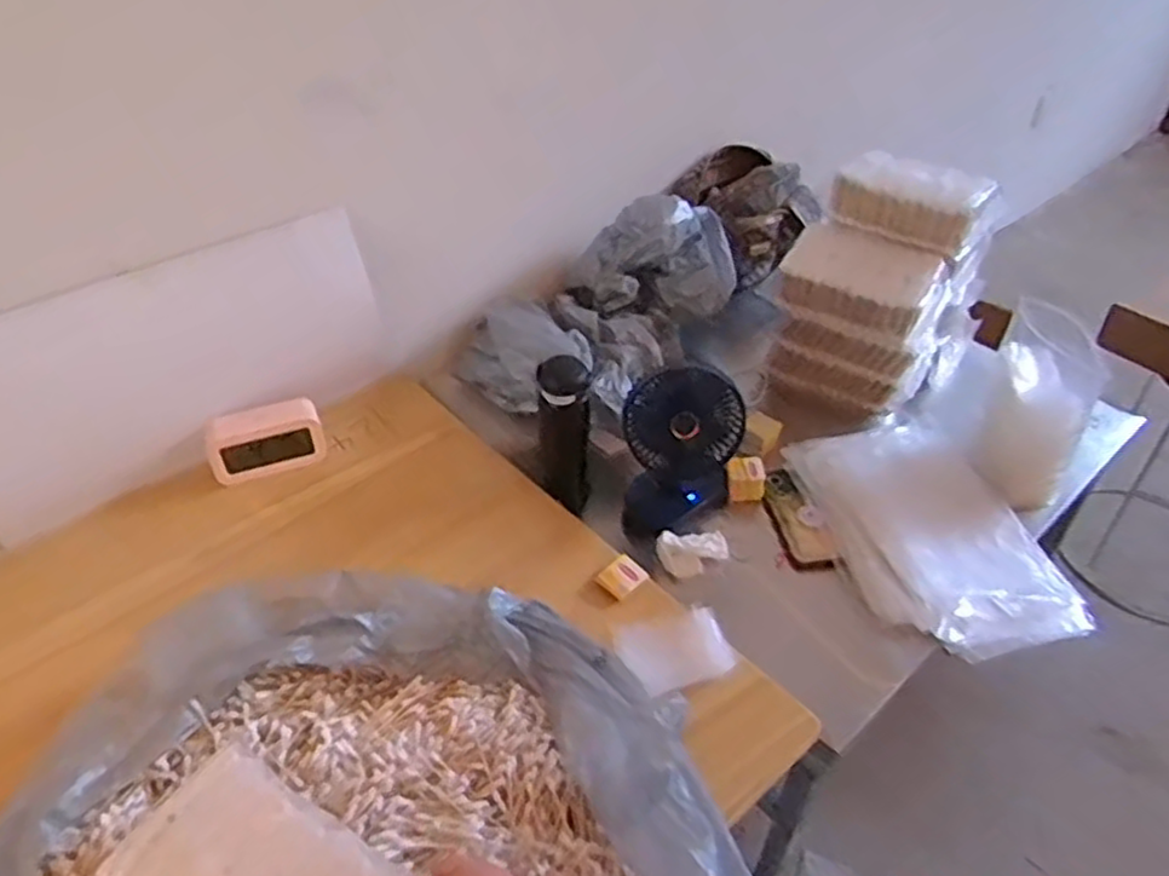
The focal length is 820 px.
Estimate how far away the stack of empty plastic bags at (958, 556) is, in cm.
102.2
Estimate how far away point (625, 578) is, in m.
0.914
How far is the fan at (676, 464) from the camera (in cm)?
103.1
